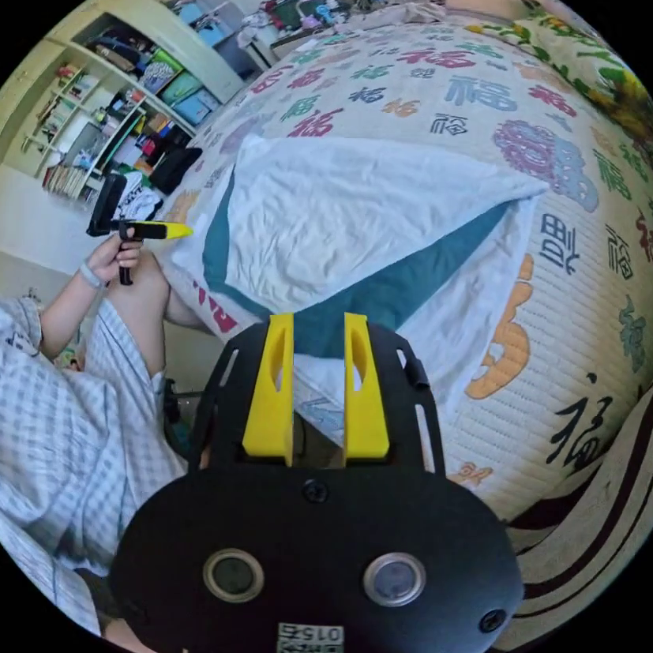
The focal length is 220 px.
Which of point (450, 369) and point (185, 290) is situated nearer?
point (450, 369)

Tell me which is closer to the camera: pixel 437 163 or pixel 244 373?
pixel 244 373

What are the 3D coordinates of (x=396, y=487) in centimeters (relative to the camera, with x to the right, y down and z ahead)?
(1.8, 4.0, 4.6)

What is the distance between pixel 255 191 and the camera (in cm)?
32.1

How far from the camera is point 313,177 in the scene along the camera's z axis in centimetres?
27.6

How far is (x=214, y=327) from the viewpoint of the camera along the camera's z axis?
316 millimetres

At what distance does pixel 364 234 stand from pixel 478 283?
128mm

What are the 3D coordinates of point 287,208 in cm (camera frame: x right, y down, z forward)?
(-5.5, -16.7, 28.3)

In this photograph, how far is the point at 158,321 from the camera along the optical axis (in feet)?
1.36

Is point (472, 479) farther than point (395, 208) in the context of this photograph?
No

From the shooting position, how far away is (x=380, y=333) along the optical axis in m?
0.10

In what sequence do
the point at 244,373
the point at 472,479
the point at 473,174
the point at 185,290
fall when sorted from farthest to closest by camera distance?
1. the point at 185,290
2. the point at 473,174
3. the point at 472,479
4. the point at 244,373

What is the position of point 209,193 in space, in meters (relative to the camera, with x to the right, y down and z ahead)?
(-0.258, -0.294, 0.396)

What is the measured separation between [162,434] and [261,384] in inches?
15.62

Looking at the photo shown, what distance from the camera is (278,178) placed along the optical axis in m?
0.30

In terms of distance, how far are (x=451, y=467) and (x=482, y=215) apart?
0.25 m

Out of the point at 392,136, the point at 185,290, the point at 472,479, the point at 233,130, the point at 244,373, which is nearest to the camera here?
the point at 244,373

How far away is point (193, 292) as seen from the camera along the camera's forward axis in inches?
13.39

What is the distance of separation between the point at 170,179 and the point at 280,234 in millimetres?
579

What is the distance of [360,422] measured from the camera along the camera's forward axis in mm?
67

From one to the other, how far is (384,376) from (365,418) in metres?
0.02

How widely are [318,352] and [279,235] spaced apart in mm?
167

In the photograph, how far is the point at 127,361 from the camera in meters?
0.31
